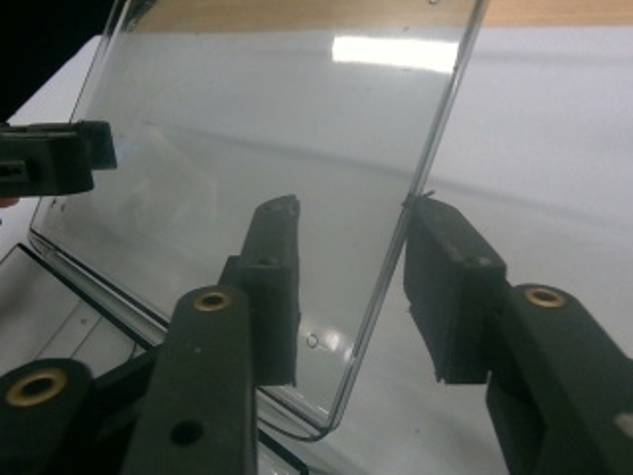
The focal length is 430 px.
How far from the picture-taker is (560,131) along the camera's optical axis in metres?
0.163

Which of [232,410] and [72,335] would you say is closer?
[232,410]

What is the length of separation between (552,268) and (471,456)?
2.49 inches

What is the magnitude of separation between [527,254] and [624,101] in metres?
0.074

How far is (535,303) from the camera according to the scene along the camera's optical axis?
2.73 inches

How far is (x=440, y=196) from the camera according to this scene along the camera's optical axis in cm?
16.9

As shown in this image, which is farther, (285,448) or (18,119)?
(18,119)

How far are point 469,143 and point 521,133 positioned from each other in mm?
20

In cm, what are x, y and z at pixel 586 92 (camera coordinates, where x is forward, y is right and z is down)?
(16.8, 10.7, -5.8)

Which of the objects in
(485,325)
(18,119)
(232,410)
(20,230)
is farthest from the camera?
(18,119)

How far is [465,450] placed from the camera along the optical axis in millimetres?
119

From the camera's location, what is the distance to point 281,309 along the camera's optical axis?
76 mm

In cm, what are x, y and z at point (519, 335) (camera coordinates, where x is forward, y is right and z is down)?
(6.5, 3.1, 1.5)

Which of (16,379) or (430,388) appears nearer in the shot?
(16,379)

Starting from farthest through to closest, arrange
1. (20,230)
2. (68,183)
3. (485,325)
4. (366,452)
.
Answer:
1. (20,230)
2. (68,183)
3. (366,452)
4. (485,325)

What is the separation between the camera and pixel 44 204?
0.305 meters

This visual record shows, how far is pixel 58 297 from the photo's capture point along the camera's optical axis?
23.5 centimetres

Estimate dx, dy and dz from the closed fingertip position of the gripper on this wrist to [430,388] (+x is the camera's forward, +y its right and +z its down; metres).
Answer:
(0.020, 0.025, 0.040)

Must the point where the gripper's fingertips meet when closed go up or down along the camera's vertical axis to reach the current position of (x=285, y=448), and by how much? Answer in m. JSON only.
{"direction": "down", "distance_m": 0.060}

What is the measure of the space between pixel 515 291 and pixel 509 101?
137 mm

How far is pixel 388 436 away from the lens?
130 millimetres

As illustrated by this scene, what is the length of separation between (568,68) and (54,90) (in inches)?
17.82

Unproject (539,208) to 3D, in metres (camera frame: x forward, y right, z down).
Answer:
(0.149, 0.078, -0.010)

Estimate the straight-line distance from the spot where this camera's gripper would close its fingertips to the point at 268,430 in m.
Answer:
0.066

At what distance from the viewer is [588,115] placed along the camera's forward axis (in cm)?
16.1

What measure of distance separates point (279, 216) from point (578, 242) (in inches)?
4.01

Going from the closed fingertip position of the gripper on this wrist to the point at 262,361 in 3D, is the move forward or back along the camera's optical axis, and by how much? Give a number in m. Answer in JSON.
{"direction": "back", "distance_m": 0.034}
